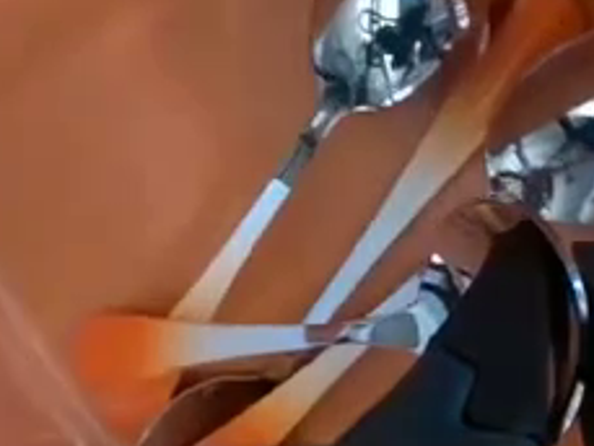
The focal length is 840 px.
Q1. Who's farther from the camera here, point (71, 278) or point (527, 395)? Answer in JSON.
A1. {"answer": "point (71, 278)"}

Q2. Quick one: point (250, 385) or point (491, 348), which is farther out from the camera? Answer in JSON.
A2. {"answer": "point (250, 385)"}

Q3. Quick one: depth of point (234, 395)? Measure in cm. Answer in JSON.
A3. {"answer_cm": 21.6}

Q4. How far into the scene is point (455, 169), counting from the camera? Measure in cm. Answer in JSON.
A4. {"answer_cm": 17.7}

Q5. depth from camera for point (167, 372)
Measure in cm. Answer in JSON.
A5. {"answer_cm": 21.9}

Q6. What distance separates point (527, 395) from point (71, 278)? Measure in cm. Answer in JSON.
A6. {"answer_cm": 17.5}

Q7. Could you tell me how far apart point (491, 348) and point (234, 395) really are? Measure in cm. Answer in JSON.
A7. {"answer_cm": 14.9}

